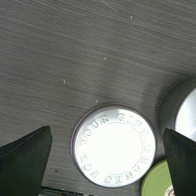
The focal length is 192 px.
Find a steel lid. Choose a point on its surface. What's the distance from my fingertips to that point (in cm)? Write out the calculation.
Where the fingertips would meet: at (106, 131), depth ≈ 14.9 cm
Steel lid: at (113, 145), depth ≈ 28.8 cm
Ahead = object depth − fingertip depth = 28.8 − 14.9 = 13.9 cm
Right of the fingertips ≈ 0.8 cm
Down from the fingertips ≈ 3.7 cm
Straight-line distance = √(ahead² + right² + down²) = √(13.9² + 0.8² + 3.7²) = 14.4 cm
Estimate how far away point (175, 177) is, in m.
0.12
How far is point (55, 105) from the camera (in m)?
0.28
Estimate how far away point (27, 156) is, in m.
0.10
